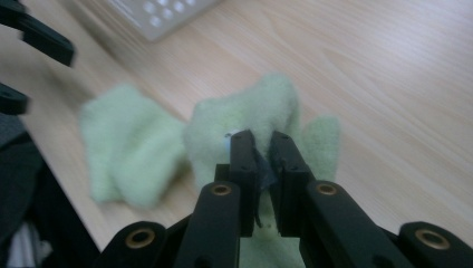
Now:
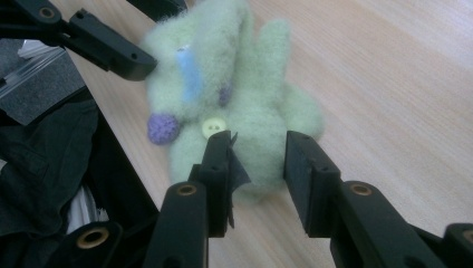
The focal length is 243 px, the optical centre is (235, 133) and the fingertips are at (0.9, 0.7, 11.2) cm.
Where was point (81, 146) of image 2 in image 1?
[25, 184]
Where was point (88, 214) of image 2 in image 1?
[30, 247]
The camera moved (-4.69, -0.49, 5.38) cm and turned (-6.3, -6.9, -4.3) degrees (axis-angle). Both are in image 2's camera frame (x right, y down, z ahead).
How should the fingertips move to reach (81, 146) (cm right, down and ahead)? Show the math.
Same point in image 1: (25, 184)
Lens distortion: small
With the camera's turn undone = (25, 184) rotated by (6.3, 6.9, 4.3) degrees = (72, 140)
Disparity in x = 72 - 81 = -9 px, too small to triangulate
Estimated depth ≈ 25.5 cm
Right of the camera = (x - centre x) × depth / focal length = (81 - 235) × 25.5 / 243 = -16.2 cm
Down from the camera = (y - centre y) × depth / focal length = (146 - 133) × 25.5 / 243 = 1.4 cm
Offset = (right, down, depth) - fingertips = (-16.2, 1.4, 25.5) - (0.9, 0.7, 11.2) = (-17.1, 0.7, 14.3) cm
Between the fingers? no
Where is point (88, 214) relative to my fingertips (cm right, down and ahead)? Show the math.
Same point in image 1: (30, 247)
Lens distortion: small
With the camera's turn undone = (30, 247) rotated by (6.3, 6.9, 4.3) degrees = (76, 195)
Disparity in y = 195 - 214 = -19 px
Pixels from centre = 195 - 133 = 62 px
Depth = (focal length × move down - pixels from centre × move ahead) / disparity = (243 × (-0.49) - 62 × 5.38) / (-19) = (-119.07 - 333.56) / (-19) = -452.63 / (-19) = 23.8 cm
Right of the camera ≈ -14.6 cm
Down from the camera ≈ 8.0 cm
Offset = (right, down, depth) - fingertips = (-14.6, 8.0, 23.8) - (0.9, 0.7, 11.2) = (-15.5, 7.3, 12.6) cm
Between the fingers? no
